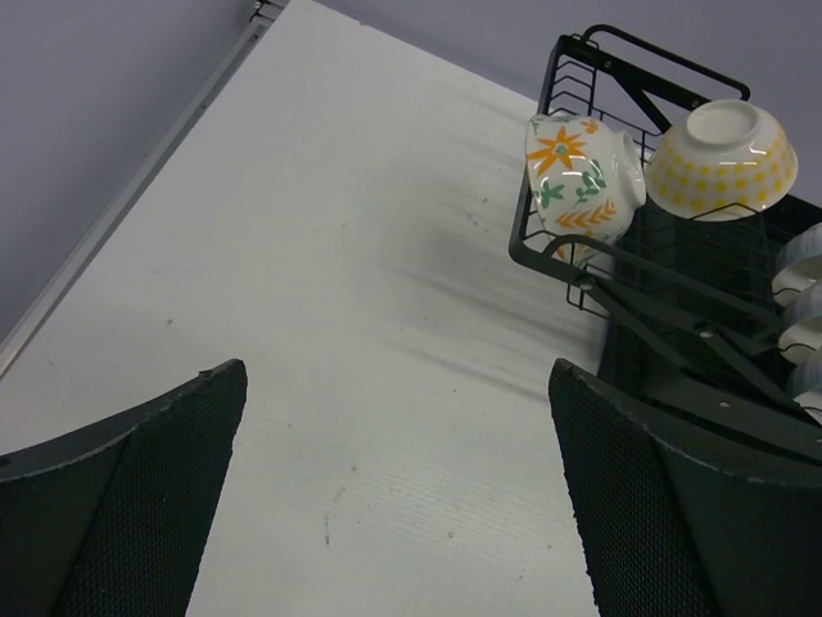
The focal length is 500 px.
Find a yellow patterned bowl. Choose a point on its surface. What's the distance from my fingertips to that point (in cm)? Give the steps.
Where the fingertips would meet: at (391, 395), depth ≈ 14.8 cm
Yellow patterned bowl: at (726, 157), depth ≈ 39.9 cm
Ahead = object depth - fingertip depth = 39.9 - 14.8 = 25.1 cm
Right of the fingertips ≈ 25.5 cm
Down from the fingertips ≈ -14.9 cm
Total distance = √(ahead² + right² + down²) = √(25.1² + 25.5² + (-14.9)²) = 38.8 cm
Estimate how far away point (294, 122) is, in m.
0.534
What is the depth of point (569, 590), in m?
0.401
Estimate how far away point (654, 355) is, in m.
0.413
